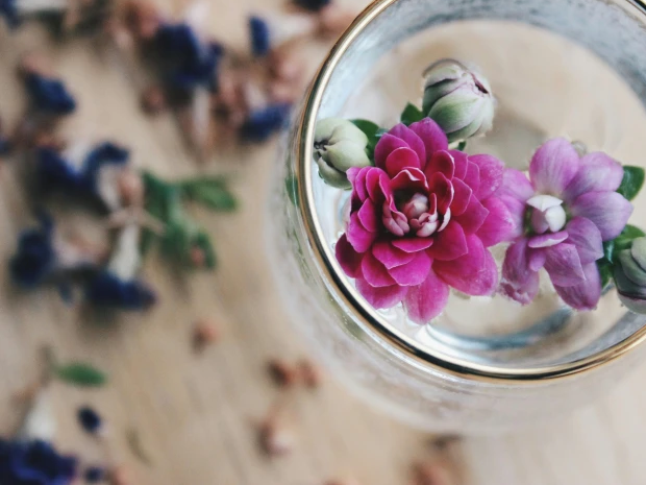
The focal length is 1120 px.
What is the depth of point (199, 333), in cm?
20.0
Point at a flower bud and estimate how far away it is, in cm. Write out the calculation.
Pixel: (457, 100)
Edges: (433, 64), (481, 134)
Span in the image = √((481 - 433)² + (134 - 64)²) = 85 px
True span ≈ 1.1 cm
Distance = focal length · true span / span in the image = 1120 · 1.1 / 85 = 14.5 cm
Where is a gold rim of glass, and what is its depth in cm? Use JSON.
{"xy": [325, 246], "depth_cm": 13.5}
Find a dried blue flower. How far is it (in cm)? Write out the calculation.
Pixel: (119, 293)
Edges: (85, 287), (155, 299)
Span in the image = √((155 - 85)² + (299 - 287)²) = 71 px
True span ≈ 1.3 cm
Distance = focal length · true span / span in the image = 1120 · 1.3 / 71 = 20.5 cm
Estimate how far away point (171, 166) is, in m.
0.205
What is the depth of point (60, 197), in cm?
20.7
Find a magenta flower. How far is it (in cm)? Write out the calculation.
Pixel: (423, 222)
Edges: (408, 316), (442, 130)
Span in the image = √((442 - 408)² + (316 - 130)²) = 189 px
True span ≈ 2.3 cm
Distance = focal length · true span / span in the image = 1120 · 2.3 / 189 = 13.6 cm
